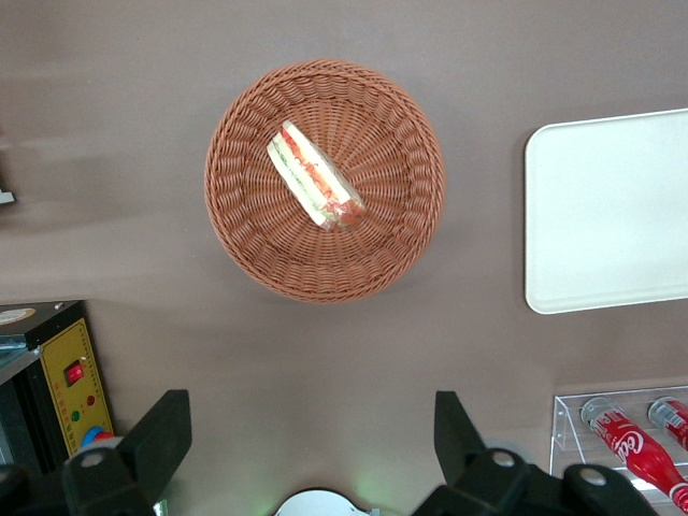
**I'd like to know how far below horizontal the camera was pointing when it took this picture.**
75 deg

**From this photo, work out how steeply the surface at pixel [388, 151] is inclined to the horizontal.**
4 deg

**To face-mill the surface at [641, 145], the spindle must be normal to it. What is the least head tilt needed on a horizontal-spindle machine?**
90 deg

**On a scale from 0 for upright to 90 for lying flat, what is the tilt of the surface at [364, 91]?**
22 deg

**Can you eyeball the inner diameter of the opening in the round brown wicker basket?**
27.4 centimetres

